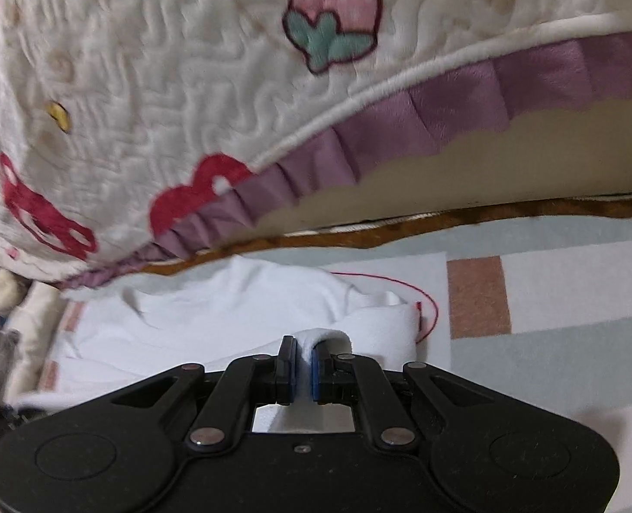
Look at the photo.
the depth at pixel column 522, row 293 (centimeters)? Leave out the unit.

19.6

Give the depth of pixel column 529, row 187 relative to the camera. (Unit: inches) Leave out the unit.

8.5

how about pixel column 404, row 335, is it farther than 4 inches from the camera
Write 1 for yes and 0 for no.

1

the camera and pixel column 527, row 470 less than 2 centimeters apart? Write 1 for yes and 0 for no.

0

